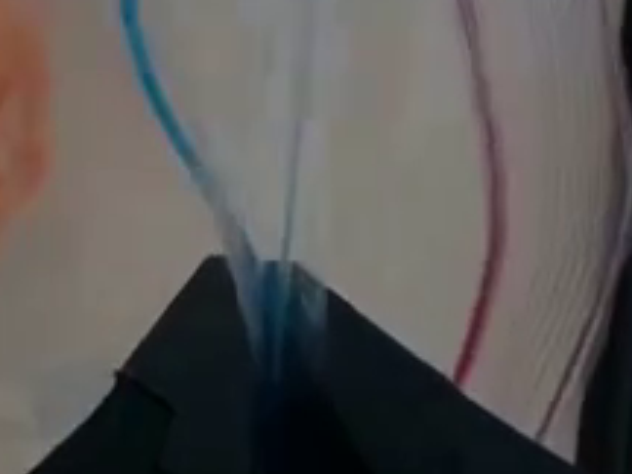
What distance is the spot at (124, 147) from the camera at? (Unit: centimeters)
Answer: 30.2 cm, roughly.
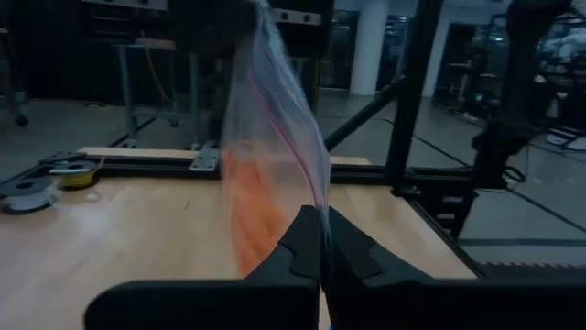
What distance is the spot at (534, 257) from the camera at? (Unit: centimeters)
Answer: 168.0 cm, roughly.
